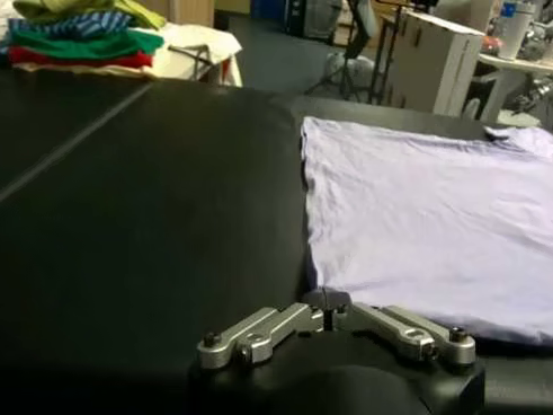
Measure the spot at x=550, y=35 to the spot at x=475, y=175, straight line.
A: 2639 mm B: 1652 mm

A

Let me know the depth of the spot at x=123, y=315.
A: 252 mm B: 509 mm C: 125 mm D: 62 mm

A

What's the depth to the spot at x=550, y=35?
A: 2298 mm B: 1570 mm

A

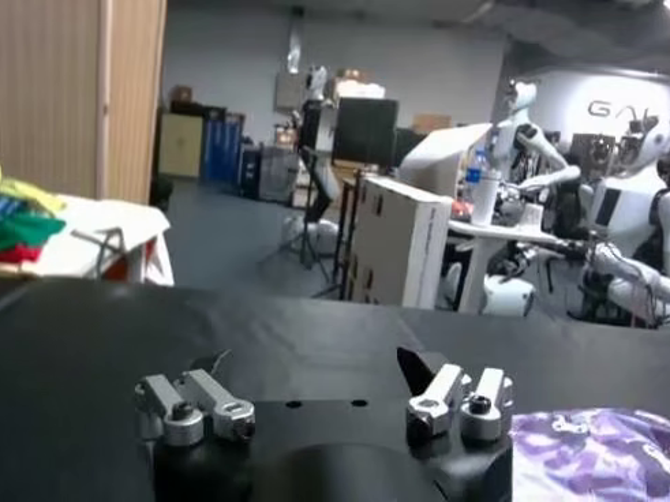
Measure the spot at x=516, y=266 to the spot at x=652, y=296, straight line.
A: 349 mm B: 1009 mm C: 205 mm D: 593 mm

D

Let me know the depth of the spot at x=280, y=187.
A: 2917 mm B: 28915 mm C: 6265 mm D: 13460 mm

C

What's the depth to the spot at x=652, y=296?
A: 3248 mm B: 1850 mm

B

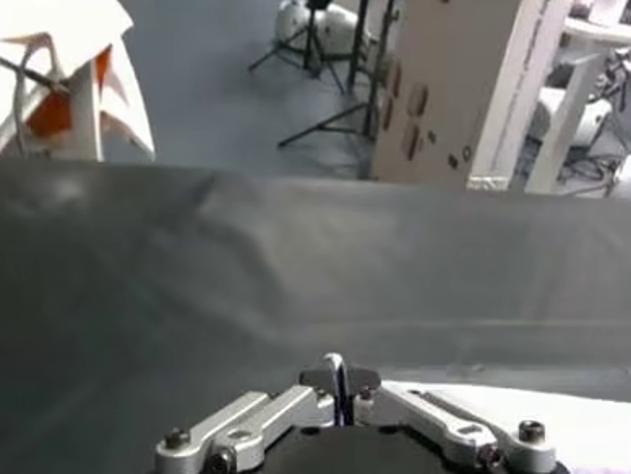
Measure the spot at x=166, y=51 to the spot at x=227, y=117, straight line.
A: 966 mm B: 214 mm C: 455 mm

A

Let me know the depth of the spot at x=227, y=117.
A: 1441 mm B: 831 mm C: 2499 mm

C

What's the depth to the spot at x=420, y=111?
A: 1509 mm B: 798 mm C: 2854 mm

A

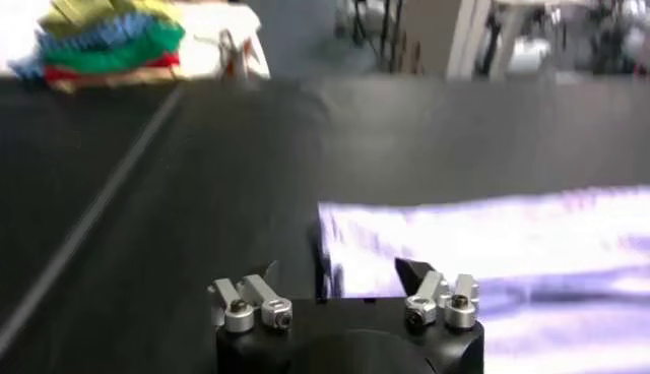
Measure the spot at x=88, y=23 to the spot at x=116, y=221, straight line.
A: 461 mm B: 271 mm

A

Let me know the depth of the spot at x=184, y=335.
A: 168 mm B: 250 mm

B

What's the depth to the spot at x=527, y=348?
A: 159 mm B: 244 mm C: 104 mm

B

